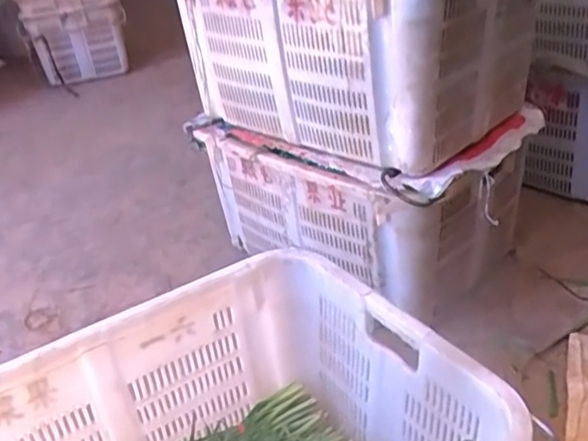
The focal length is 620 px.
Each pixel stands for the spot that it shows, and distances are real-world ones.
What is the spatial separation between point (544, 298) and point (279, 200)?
2.173 feet

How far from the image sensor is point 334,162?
126.2 centimetres

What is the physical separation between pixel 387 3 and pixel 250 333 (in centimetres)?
56.8

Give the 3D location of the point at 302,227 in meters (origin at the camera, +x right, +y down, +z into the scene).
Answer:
(0.020, 0.016, 1.418)

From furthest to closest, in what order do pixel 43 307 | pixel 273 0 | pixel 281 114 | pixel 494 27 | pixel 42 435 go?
pixel 43 307
pixel 281 114
pixel 273 0
pixel 494 27
pixel 42 435

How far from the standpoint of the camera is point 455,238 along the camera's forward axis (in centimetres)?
125.9

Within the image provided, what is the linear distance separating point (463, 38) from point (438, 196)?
27.1 cm

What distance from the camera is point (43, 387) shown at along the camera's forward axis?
0.816 metres

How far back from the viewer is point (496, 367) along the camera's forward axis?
1.263 meters

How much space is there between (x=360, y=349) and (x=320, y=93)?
509 millimetres

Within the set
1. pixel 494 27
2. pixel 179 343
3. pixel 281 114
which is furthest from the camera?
pixel 281 114

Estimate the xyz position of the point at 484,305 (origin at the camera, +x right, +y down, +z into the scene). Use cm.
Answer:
(41.8, 18.6, 136.2)

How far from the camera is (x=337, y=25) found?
3.507 ft

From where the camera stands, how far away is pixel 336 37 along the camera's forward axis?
1086mm

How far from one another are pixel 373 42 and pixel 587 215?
944 millimetres

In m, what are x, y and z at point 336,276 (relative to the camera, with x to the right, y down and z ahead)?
(0.064, 0.085, 0.948)

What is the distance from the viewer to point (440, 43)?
0.995 meters

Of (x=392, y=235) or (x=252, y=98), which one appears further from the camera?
(x=252, y=98)

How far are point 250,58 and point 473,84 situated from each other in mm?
507

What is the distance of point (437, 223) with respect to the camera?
117.9 cm

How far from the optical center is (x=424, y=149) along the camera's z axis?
3.628 feet

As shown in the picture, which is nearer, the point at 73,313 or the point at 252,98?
the point at 252,98

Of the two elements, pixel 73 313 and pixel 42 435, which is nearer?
pixel 42 435
